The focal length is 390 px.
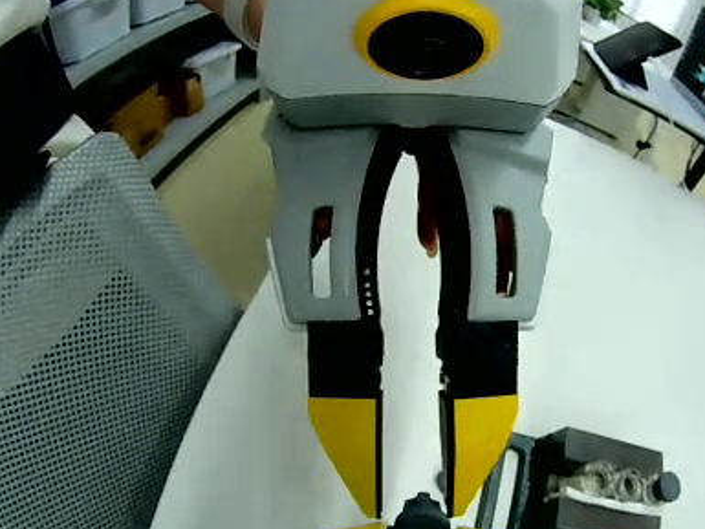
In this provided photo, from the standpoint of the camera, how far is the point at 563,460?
166 millimetres

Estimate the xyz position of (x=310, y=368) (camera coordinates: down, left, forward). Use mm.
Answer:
(31, 13, 113)

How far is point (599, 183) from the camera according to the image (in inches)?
16.63

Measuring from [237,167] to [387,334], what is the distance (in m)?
1.57

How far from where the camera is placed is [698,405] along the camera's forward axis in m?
0.22

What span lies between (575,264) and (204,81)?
6.156 feet

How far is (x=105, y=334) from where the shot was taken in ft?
0.65

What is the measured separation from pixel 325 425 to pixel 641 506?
7.32 inches

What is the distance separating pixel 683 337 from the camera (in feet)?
0.89

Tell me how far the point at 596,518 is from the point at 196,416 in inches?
9.47

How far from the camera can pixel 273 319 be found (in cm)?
26.3

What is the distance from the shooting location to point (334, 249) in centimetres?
11.3

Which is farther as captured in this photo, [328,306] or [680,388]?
[680,388]

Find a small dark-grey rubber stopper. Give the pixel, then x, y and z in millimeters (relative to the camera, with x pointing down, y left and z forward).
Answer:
(418, 517), at (78, -19, 101)

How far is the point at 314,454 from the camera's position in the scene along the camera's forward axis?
7.99 inches

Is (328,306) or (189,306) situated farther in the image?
(189,306)

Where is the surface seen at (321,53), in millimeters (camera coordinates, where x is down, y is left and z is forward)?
(-47, 8, 77)
